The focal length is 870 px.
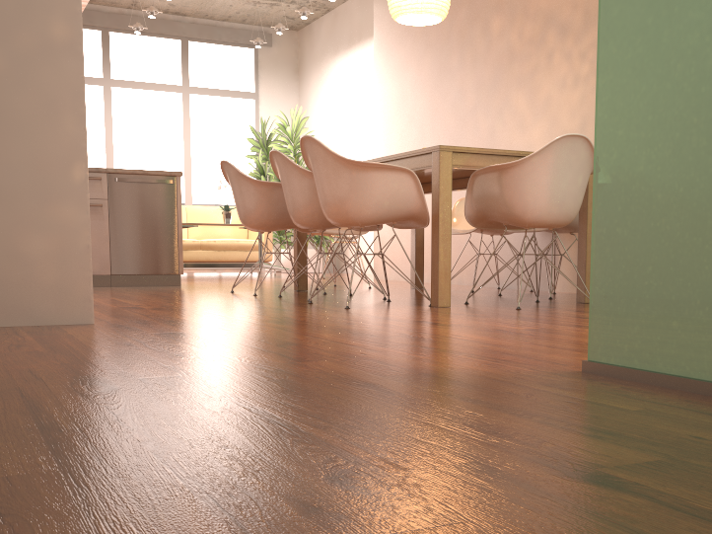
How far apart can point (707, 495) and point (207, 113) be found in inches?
468

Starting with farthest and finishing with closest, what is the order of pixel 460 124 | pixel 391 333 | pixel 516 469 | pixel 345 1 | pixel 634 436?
pixel 345 1, pixel 460 124, pixel 391 333, pixel 634 436, pixel 516 469

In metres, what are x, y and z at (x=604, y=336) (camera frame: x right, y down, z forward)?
(0.57, 0.16, 1.98)

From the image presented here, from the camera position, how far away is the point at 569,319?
3.67 metres

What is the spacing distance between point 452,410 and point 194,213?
9.81 metres

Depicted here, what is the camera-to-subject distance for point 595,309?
201 centimetres

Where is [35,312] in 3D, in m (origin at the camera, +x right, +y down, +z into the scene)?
(-1.19, 0.17, 3.32)

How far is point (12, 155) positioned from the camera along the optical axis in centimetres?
329

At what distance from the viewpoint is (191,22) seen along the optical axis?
40.3ft

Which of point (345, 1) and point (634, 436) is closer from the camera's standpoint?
point (634, 436)

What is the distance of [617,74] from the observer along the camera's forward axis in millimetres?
1954

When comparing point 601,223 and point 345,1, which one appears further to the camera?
point 345,1

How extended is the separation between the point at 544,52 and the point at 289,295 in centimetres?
264

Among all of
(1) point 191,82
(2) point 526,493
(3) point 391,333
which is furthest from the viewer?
(1) point 191,82

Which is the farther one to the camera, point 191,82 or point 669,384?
point 191,82

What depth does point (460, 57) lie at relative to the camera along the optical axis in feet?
24.7

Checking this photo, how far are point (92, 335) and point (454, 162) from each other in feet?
7.16

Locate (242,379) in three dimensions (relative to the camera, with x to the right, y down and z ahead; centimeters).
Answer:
(-25, 25, 192)

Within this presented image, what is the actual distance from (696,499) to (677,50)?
3.68 feet

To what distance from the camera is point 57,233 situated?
132 inches

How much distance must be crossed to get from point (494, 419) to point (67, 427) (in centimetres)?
70

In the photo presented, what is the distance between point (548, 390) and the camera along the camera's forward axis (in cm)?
176

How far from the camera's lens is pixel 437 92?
310 inches
